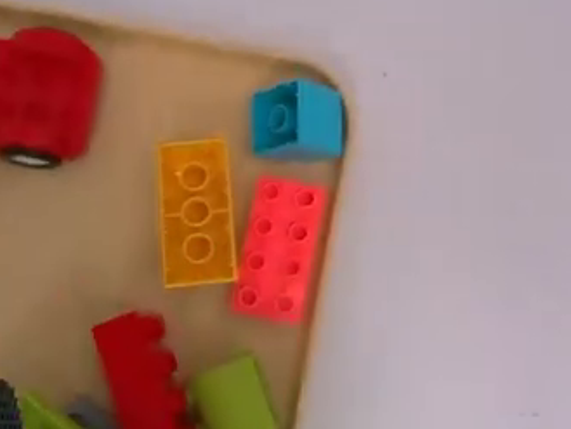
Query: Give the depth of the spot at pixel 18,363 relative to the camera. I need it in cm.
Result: 31.9 centimeters
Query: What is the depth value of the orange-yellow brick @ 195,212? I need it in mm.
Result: 306 millimeters
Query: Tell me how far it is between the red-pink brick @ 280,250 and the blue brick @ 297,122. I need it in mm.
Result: 59 millimeters
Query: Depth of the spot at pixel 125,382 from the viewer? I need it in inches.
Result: 11.2 inches
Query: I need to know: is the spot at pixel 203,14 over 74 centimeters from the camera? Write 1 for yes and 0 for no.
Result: 0
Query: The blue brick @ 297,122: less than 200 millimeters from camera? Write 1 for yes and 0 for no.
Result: 0
